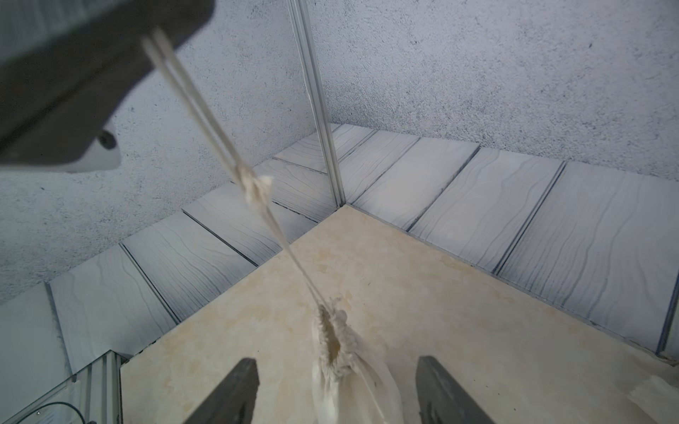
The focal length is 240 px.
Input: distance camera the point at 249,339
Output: 0.495 metres
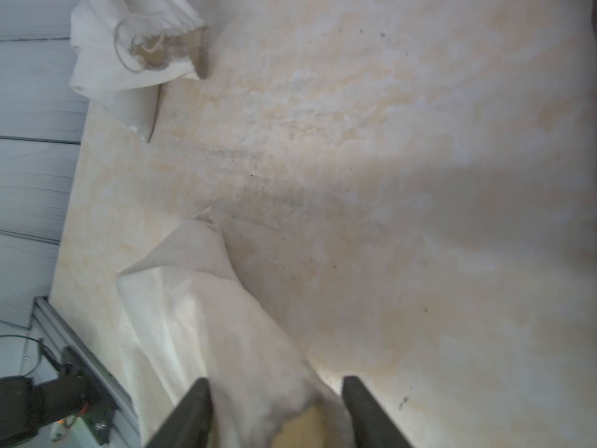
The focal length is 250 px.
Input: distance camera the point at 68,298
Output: 0.464 metres
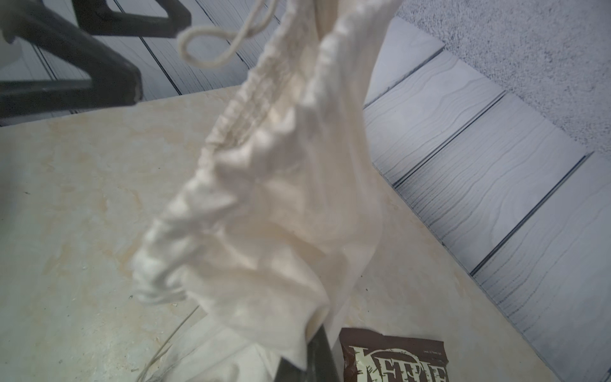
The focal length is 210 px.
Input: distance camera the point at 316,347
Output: 0.074 metres
